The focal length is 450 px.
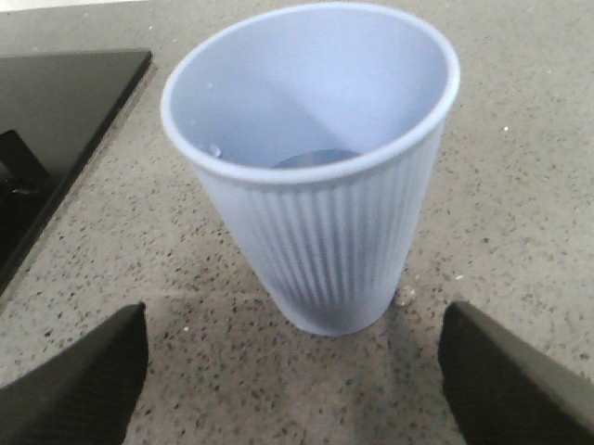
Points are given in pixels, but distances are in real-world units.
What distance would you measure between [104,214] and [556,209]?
23.6cm

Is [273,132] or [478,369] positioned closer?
[478,369]

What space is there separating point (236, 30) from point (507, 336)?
0.121 metres

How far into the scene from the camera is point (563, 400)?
7.2 centimetres

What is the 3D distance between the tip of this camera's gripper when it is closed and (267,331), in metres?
0.082

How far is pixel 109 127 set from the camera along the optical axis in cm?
31.4

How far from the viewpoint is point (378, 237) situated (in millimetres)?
129

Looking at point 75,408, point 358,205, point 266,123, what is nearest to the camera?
point 75,408

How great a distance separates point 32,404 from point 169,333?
5.28 inches

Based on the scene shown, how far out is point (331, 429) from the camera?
0.546 feet

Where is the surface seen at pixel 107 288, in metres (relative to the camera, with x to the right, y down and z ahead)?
(-0.094, 0.037, 0.223)

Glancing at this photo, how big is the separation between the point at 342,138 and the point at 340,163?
0.275 feet

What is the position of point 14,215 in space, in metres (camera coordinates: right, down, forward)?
(-0.160, 0.001, 0.256)

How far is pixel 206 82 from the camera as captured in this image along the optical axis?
0.483 feet

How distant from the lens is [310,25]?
156 millimetres

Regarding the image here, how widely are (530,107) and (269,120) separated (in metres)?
0.177

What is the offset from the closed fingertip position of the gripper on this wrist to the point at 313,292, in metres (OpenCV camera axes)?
(0.004, -0.005, 0.036)

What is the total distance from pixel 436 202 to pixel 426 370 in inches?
3.46

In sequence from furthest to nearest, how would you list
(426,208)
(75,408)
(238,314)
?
1. (426,208)
2. (238,314)
3. (75,408)

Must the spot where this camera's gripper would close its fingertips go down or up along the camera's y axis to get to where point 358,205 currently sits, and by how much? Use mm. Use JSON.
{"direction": "up", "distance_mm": 34}

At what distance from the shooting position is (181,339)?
0.199 m

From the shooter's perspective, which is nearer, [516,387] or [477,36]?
[516,387]

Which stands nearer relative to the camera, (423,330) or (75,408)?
(75,408)

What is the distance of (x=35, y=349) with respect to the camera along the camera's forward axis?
206mm

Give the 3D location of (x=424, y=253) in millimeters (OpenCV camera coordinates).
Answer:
(58, 19, 211)

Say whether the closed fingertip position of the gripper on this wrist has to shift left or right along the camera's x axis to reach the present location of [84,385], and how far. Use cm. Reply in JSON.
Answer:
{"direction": "left", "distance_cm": 3.9}

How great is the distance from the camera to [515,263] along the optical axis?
0.661 ft
